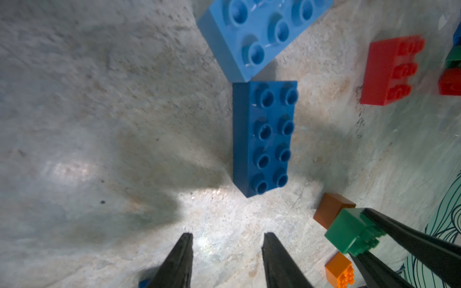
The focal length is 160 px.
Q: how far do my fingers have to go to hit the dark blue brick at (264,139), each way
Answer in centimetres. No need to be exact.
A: right by 2 cm; up by 5 cm; forward by 2 cm
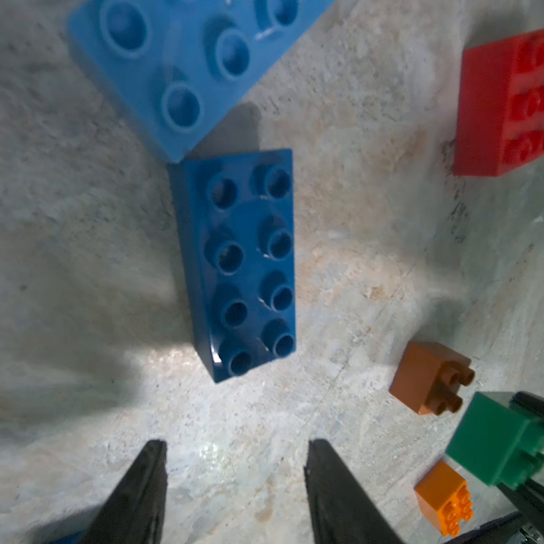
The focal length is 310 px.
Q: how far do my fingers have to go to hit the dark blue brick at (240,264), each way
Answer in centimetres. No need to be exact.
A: right by 0 cm; up by 5 cm; forward by 1 cm
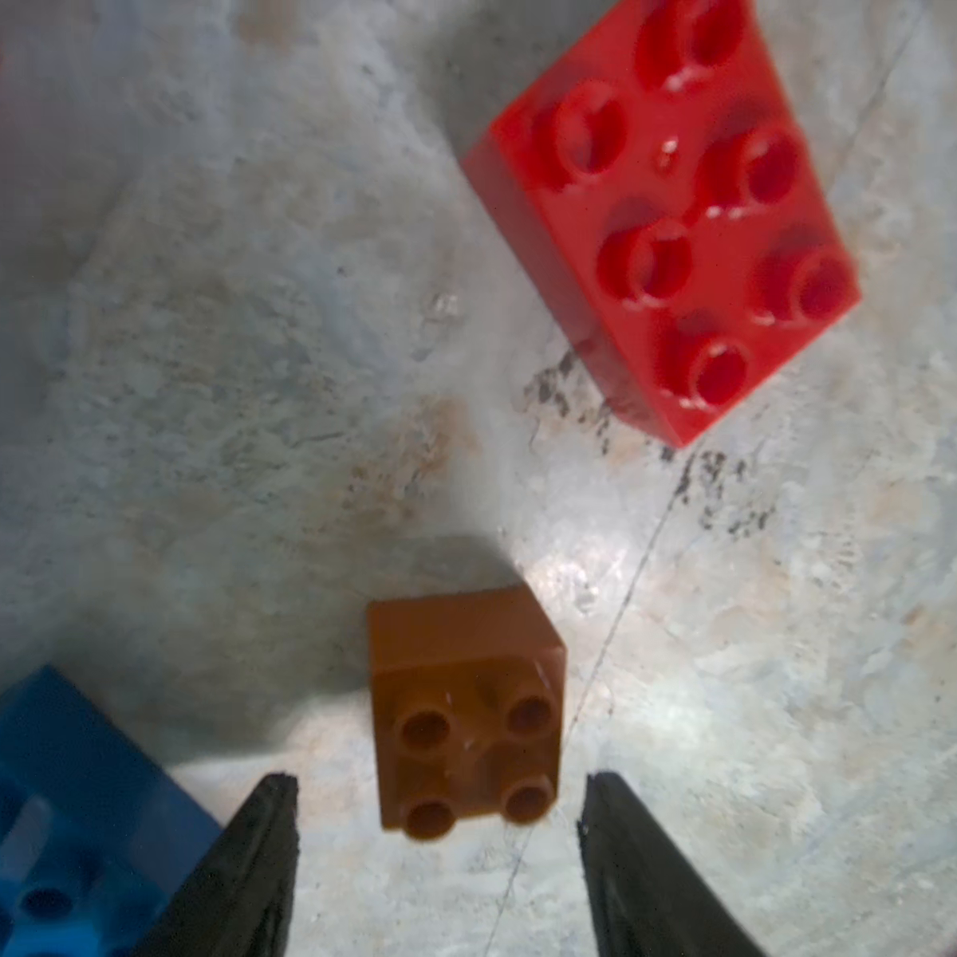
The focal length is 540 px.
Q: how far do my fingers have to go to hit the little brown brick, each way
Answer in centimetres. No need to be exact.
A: right by 0 cm; up by 2 cm; back by 0 cm
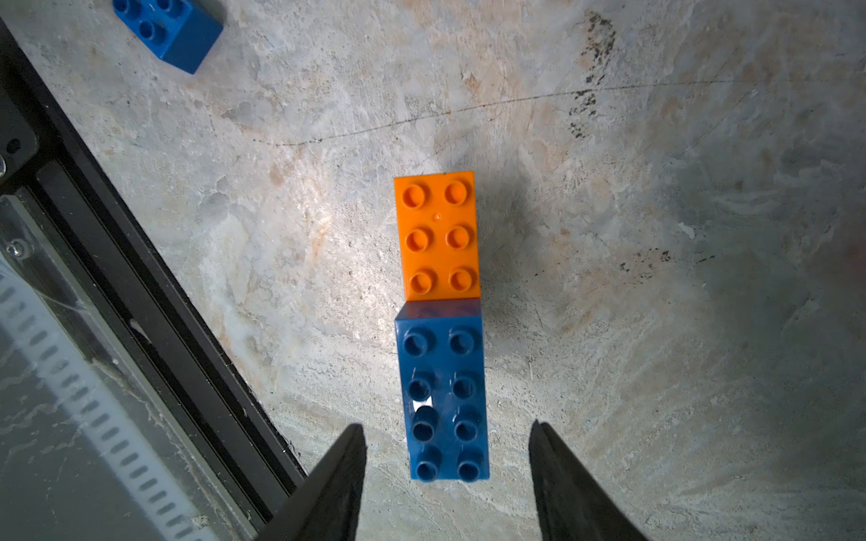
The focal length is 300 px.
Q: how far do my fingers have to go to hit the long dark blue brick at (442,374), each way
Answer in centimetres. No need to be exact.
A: right by 0 cm; up by 1 cm; forward by 2 cm
